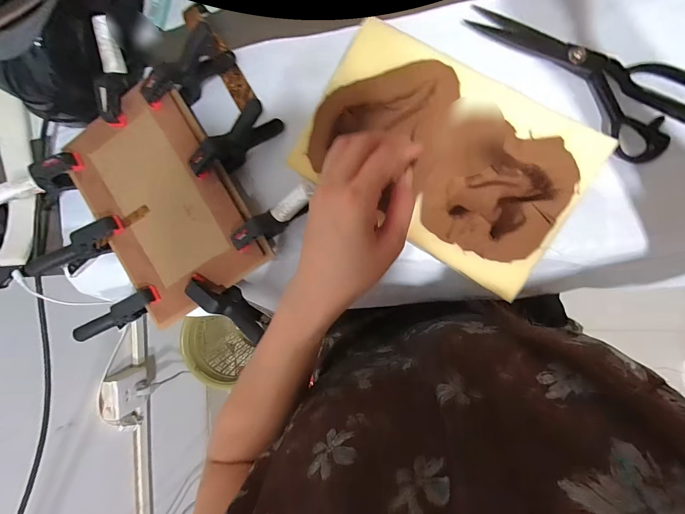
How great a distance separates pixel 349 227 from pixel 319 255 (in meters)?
0.032

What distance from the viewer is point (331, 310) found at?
23.0cm

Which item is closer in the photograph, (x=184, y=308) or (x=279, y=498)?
(x=279, y=498)

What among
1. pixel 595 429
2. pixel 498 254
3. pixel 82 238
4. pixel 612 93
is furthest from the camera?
pixel 82 238

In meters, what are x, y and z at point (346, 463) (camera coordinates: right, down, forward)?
(0.002, 0.126, 0.190)

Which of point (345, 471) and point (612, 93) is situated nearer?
point (345, 471)

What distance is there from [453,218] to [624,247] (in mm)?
192

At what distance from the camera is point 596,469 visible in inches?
5.70

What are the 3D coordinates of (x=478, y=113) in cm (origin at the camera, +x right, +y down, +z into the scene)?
(12.5, -13.2, 28.8)

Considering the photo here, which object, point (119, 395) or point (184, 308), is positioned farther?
point (119, 395)

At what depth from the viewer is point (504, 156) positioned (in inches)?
11.55

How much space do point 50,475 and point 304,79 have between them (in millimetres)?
834

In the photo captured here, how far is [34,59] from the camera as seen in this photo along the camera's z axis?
340mm

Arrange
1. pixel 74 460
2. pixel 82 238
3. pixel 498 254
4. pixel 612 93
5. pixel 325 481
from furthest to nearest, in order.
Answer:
pixel 74 460 > pixel 82 238 > pixel 612 93 > pixel 498 254 > pixel 325 481

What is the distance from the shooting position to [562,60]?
31.7 cm

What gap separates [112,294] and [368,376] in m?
0.417

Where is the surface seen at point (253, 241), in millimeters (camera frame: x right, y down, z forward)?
(-99, -17, 346)

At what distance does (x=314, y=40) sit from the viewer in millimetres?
362

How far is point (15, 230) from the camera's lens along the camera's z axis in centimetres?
42.4

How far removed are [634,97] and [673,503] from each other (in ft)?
1.181

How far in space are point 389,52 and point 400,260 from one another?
20.8 centimetres

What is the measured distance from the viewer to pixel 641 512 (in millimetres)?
127

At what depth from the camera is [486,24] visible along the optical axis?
0.332 meters
